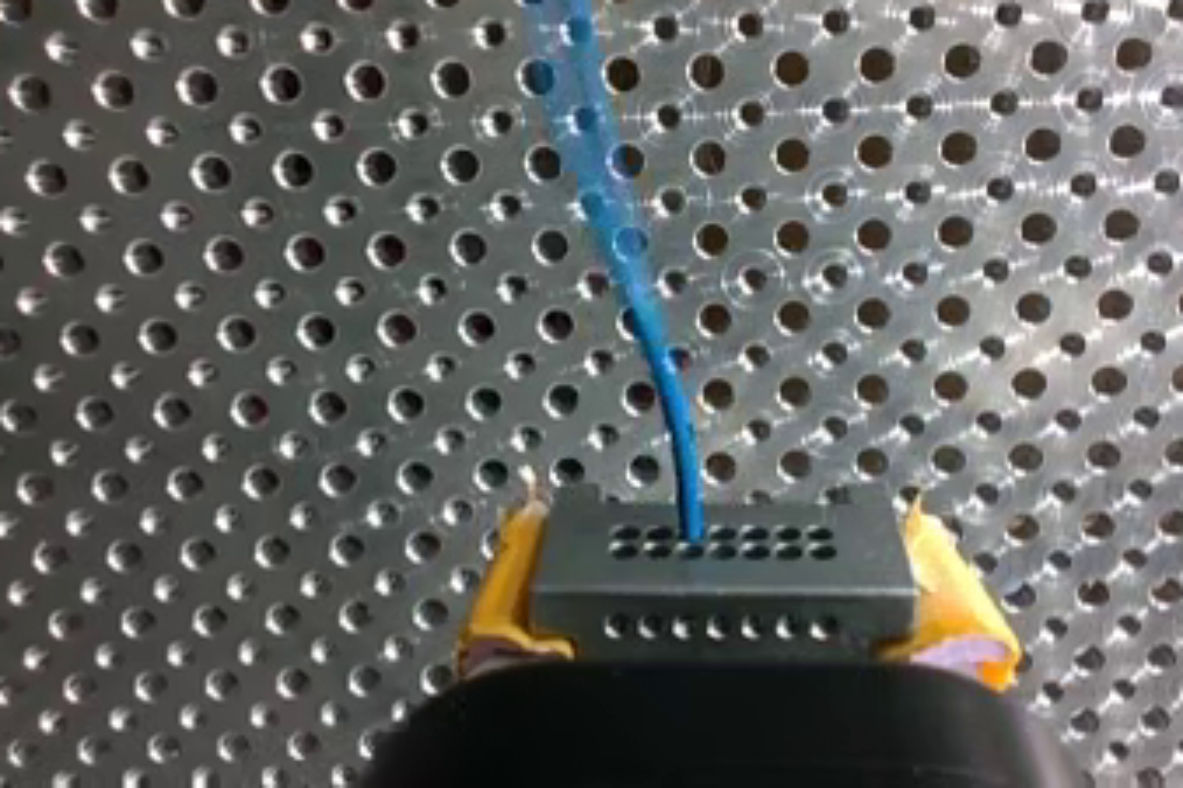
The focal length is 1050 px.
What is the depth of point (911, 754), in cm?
7.5
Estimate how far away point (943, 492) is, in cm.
27.9
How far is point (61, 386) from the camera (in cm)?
27.1
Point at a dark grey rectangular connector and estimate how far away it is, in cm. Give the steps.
Location: (792, 586)
Endpoints: (537, 572), (908, 572)
Span in pixels = 908 − 537 = 371 px
Actual span ≈ 4.0 cm
Depth = focal length × actual span / span in pixels = 1050 × 4.0 / 371 = 11.3 cm
